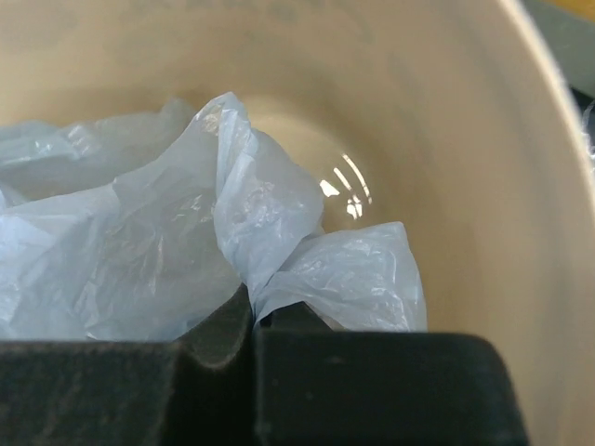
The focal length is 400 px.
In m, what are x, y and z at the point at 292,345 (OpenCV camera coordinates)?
(0.000, 0.010, 0.034)

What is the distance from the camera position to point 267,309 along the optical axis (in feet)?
0.323

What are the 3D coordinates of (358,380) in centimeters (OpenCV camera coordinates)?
(0.5, 1.2, 3.1)

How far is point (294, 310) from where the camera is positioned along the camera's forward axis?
9.8 cm

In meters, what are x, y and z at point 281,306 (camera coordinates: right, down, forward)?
(-0.004, 0.021, 0.101)

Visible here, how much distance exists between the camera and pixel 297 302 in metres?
0.105

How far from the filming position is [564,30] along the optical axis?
0.215 metres

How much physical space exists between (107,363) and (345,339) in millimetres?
19

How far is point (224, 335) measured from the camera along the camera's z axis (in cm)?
8.2

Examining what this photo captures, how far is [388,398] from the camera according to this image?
0.031 metres

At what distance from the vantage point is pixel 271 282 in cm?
11.9

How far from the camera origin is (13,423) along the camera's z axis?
2.8 cm

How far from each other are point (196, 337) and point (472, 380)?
0.061m

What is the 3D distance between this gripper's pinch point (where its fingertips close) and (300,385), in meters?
0.119

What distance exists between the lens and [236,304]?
102 millimetres

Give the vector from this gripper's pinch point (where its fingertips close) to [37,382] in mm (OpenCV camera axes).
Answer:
(-9, -7, -118)

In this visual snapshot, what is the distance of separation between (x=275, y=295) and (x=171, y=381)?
0.074 meters
